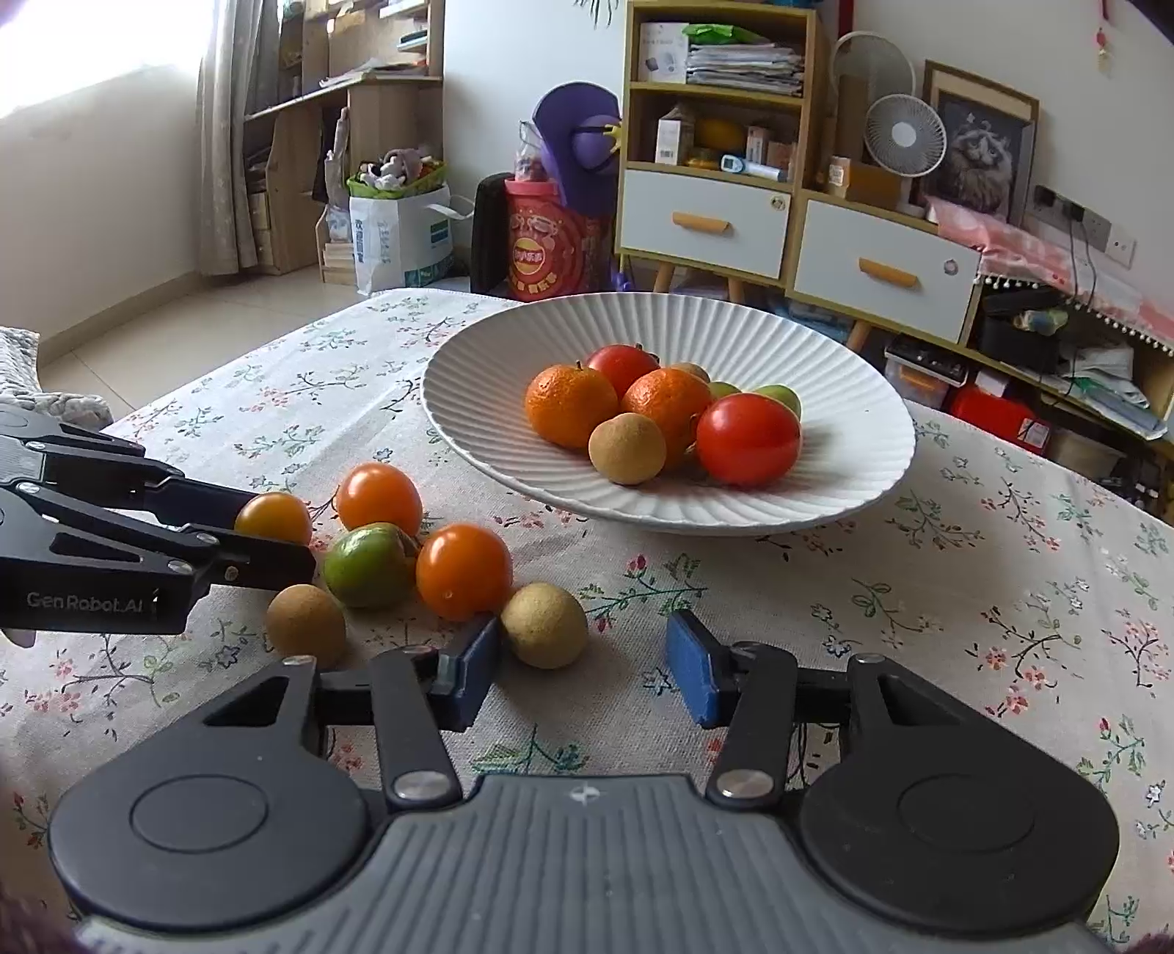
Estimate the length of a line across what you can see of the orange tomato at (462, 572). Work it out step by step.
Physical span ≈ 2.9 cm
Endpoints: (416, 572), (511, 572)
Apparent span = 511 - 416 = 95 px
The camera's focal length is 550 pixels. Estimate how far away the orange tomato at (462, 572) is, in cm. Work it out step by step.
Distance = focal length * physical span / apparent span = 550 * 2.9 / 95 = 16.8 cm
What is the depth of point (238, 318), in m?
1.406
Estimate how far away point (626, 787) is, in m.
0.056
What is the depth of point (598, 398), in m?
0.203
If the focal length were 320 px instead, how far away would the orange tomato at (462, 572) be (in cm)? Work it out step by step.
Distance = focal length * physical span / apparent span = 320 * 2.9 / 95 = 9.8 cm
